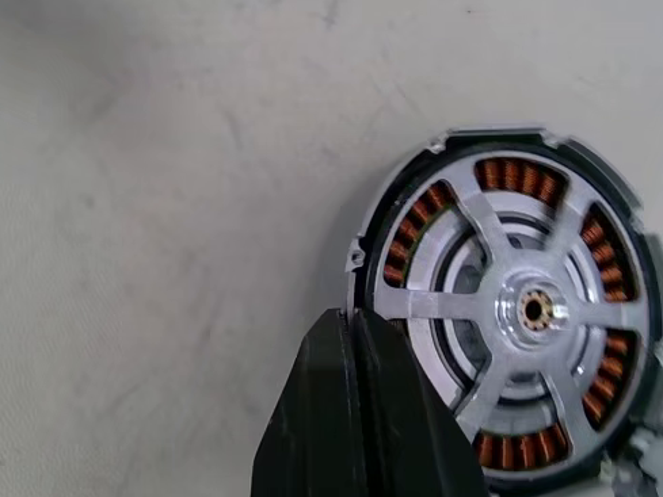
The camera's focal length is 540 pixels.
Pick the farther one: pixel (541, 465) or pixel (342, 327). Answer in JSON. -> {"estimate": "pixel (541, 465)"}
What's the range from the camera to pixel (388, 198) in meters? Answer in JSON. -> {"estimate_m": 0.118}
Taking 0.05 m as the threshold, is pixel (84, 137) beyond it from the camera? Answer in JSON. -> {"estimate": true}
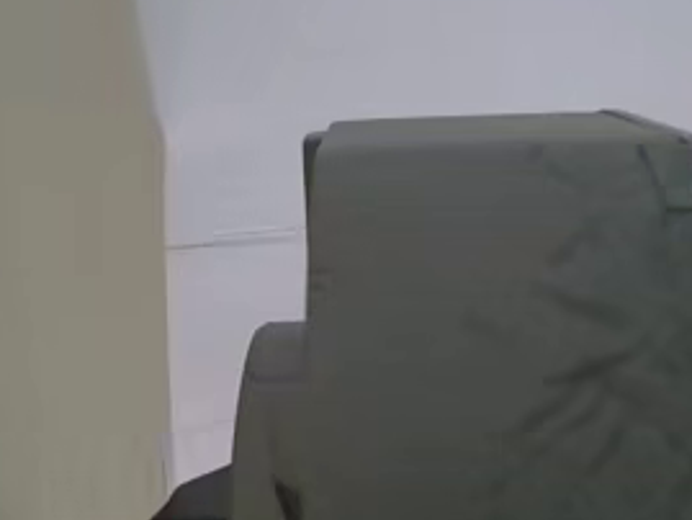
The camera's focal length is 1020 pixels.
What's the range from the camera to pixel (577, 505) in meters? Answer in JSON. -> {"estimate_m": 0.061}
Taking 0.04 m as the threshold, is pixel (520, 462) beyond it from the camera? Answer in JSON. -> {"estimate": true}
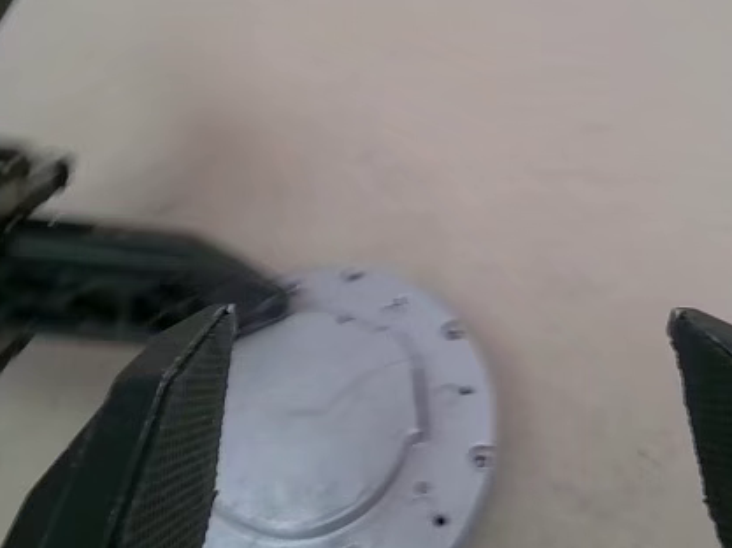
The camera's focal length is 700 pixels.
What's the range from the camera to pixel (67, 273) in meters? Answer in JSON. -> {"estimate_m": 0.162}
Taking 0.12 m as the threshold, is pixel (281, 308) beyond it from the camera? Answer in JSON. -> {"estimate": true}
